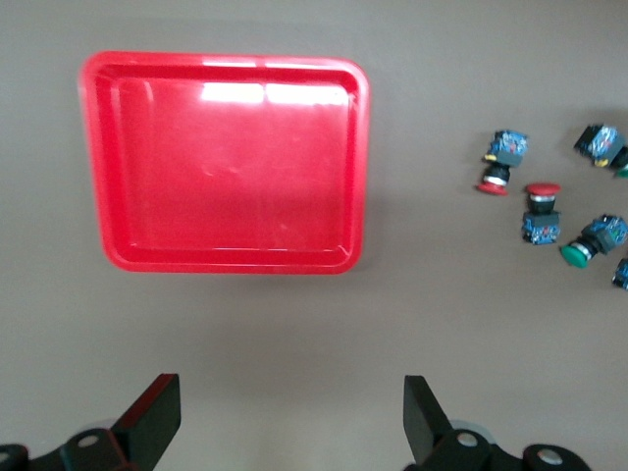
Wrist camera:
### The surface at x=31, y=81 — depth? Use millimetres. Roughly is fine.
454

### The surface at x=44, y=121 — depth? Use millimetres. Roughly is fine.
465

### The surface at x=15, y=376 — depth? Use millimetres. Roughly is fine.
556

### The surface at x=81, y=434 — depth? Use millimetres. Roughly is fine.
104

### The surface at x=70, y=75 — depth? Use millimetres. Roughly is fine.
453

